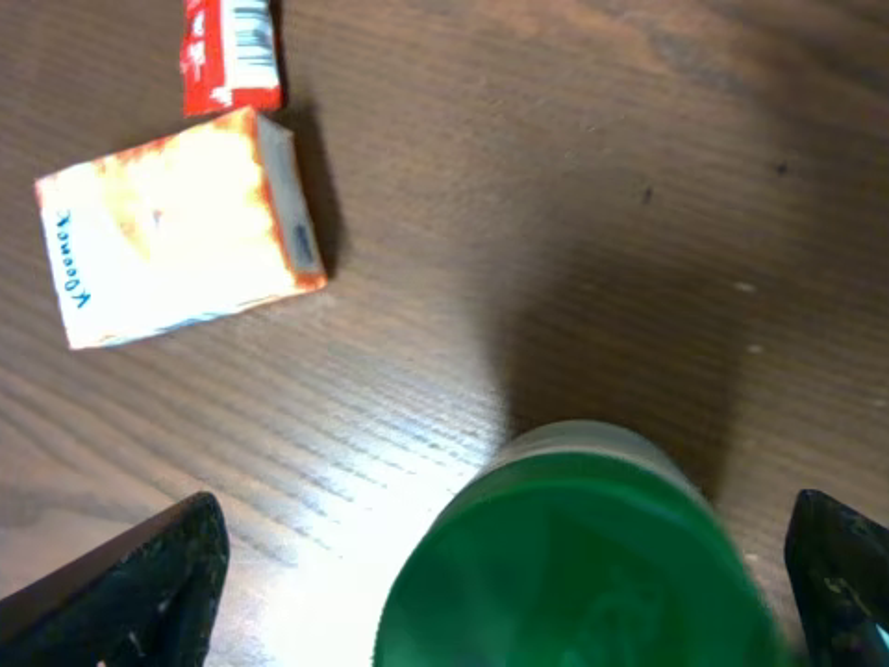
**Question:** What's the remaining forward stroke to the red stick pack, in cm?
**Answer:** about 13.6 centimeters

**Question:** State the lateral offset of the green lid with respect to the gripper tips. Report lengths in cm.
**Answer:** right by 1.1 centimeters

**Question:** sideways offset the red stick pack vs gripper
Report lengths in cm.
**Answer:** left by 8.7 centimeters

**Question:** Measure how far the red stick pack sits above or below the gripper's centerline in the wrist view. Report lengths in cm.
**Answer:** up by 7.4 centimeters

